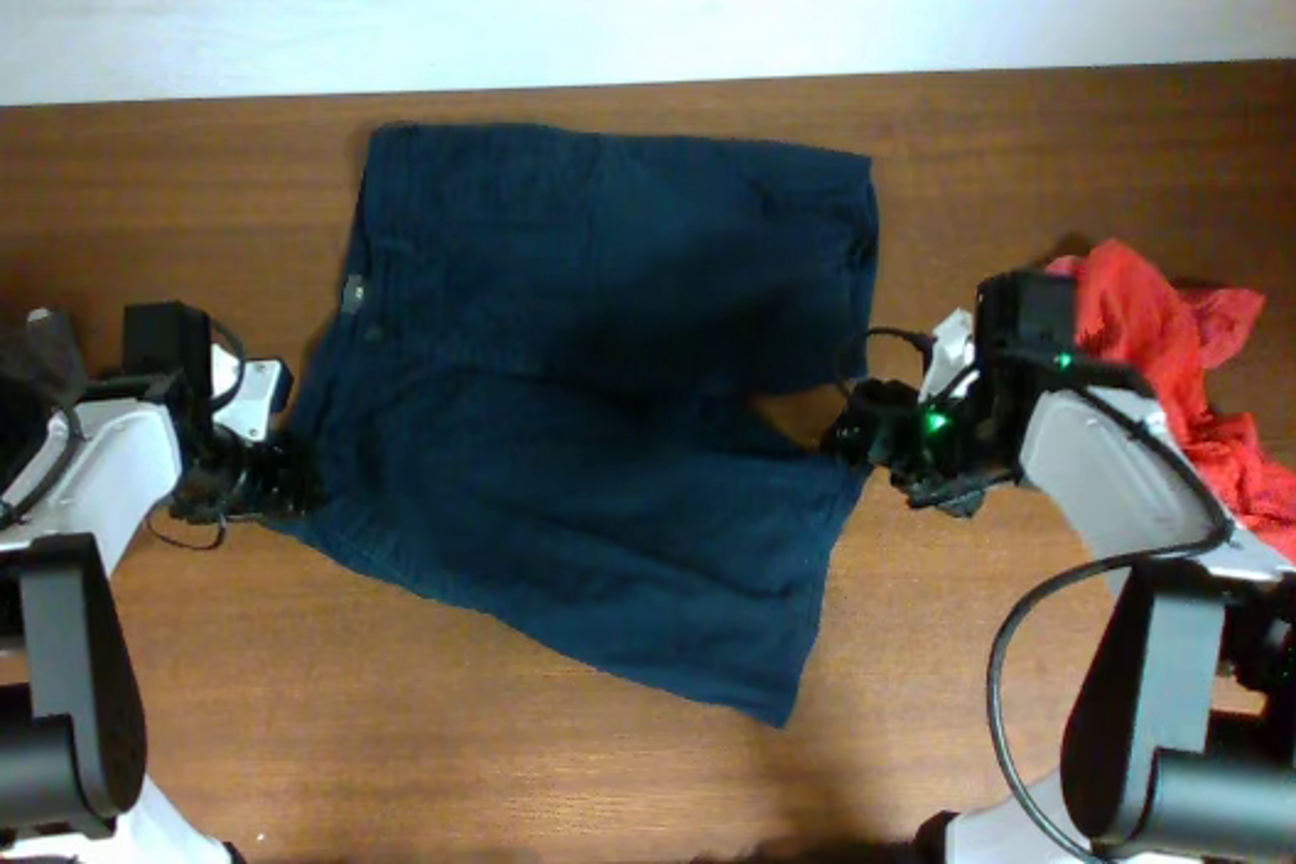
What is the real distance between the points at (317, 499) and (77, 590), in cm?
43.8
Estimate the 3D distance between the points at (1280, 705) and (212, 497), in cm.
64.0
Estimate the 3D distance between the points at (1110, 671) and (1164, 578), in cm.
5.0
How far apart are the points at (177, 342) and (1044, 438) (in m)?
0.545
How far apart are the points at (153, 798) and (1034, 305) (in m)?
0.603
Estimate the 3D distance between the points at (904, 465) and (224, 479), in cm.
48.7
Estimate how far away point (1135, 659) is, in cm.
46.4
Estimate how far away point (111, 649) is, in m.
0.495
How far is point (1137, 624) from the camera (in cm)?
46.6
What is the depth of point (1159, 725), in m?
0.456
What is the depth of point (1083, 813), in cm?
49.2
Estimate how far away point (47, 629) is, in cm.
47.4
